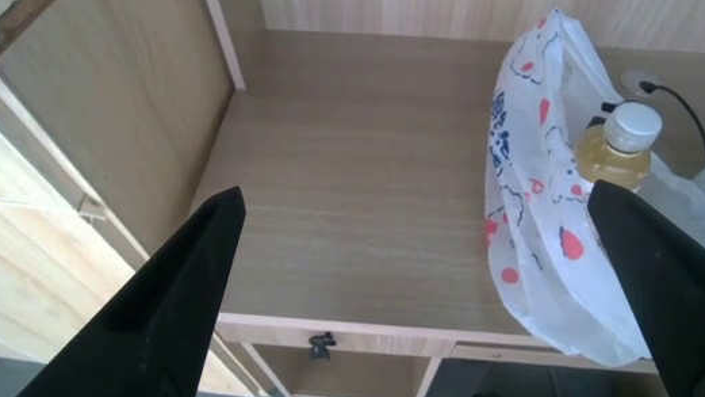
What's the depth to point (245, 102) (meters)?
Maybe 0.603 m.
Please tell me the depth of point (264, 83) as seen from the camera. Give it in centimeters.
Somewhere near 62.5 cm.
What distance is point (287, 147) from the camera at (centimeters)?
Point (287, 147) sits about 55.3 cm away.
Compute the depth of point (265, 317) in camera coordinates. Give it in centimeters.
I'd estimate 42.4 cm.
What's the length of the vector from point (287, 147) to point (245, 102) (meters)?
Around 0.101 m, point to point.
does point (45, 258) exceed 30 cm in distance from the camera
yes
